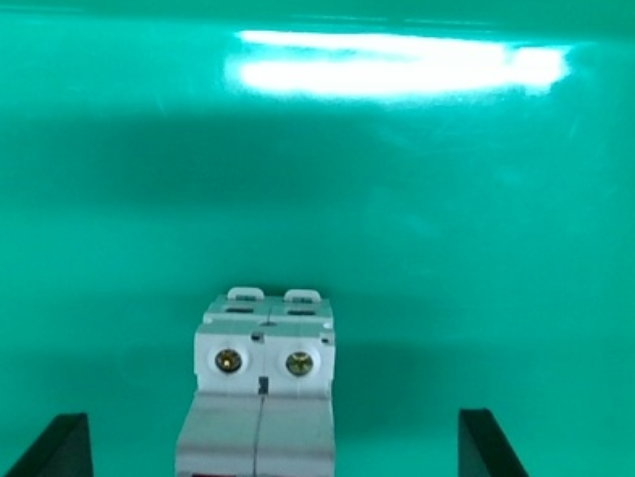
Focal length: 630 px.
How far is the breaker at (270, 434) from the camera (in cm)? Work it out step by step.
Real span ~ 3.6 cm
Opposite edges: (180, 433), (334, 436)
Span in the image = sqrt((334 - 180)**2 + (436 - 433)**2) = 154 px
Depth = focal length * real span / span in the image = 630 * 3.6 / 154 = 14.7 cm
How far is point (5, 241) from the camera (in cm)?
19.6
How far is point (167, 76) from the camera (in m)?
0.190
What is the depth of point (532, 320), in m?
0.201
